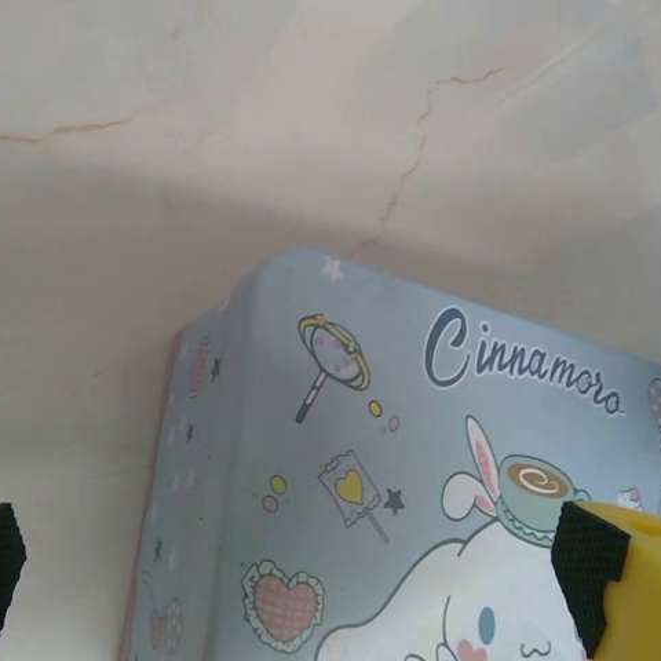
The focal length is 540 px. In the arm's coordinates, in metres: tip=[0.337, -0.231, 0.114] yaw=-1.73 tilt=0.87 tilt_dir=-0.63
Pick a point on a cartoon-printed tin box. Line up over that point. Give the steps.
Cartoon-printed tin box: pixel (379, 439)
Spot straight below the gripper: (245, 523)
Offset right in the picture ≈ 0.035 m
Offset up in the picture ≈ 0.018 m
Picture right, in the arm's axes = (cos(yaw), sin(yaw)) = (cos(-1.73), sin(-1.73)) = (-0.159, -0.987)
Picture up, in the arm's axes = (-sin(yaw), cos(yaw)) = (0.987, -0.159)
Move = offset right · picture right + offset up · picture up = 0.035 · (-0.159, -0.987) + 0.018 · (0.987, -0.159) = (0.012, -0.037) m
Goal = tip + move = (0.337, -0.231) + (0.012, -0.037) = (0.349, -0.268) m
Length of the move = √(0.012² + (-0.037)²) = 0.039 m
Lined up to begin with (within 0.02 m)? 0.039 ≥ 0.02, so no
